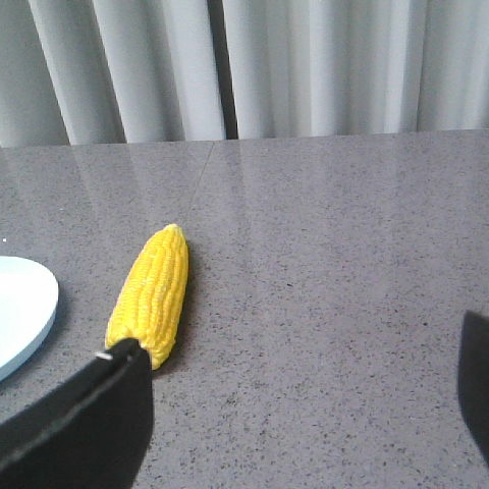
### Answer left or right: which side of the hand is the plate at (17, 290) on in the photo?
left

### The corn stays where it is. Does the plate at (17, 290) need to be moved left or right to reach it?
right

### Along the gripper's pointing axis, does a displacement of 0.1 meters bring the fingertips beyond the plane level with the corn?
nope

